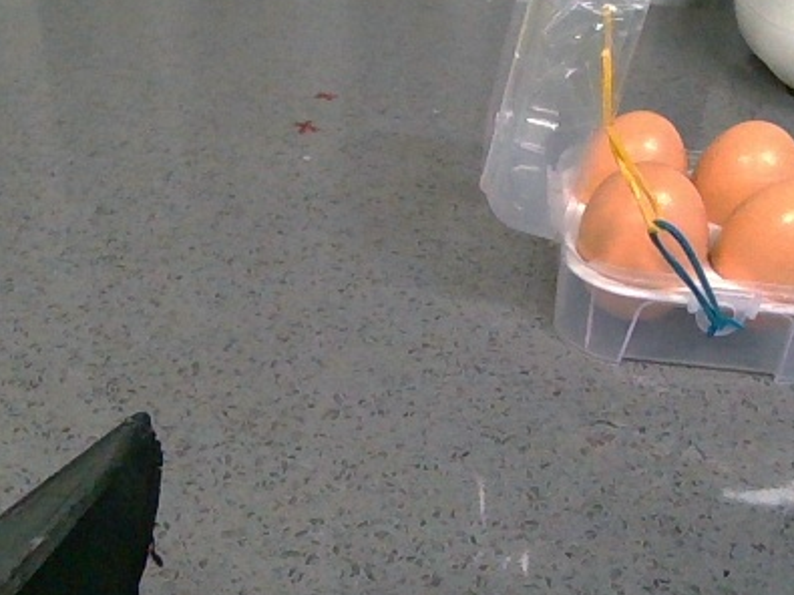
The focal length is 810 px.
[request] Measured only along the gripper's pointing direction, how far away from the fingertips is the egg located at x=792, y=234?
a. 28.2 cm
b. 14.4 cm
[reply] b
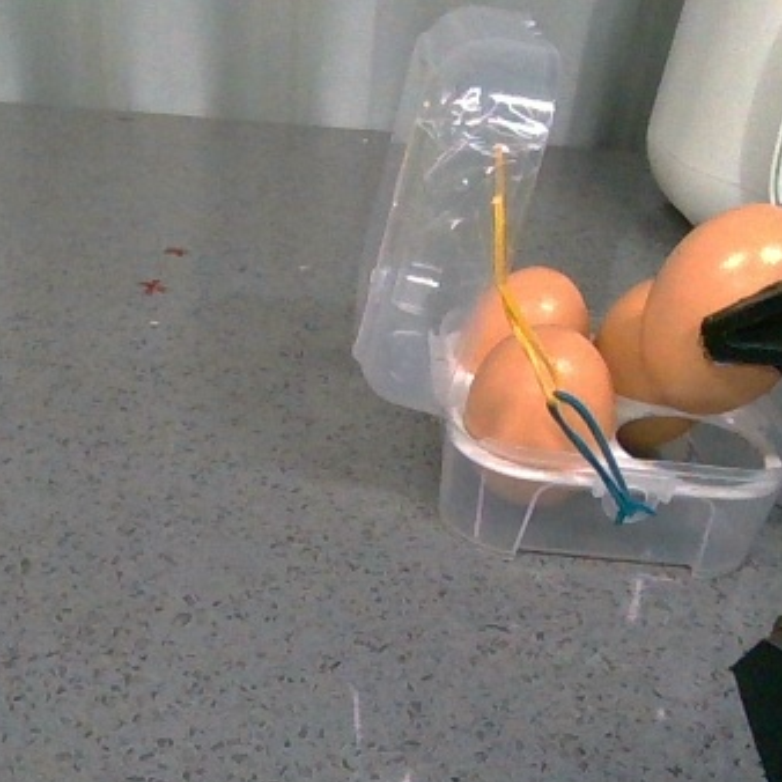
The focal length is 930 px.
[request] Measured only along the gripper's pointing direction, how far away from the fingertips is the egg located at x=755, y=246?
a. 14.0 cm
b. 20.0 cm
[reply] a
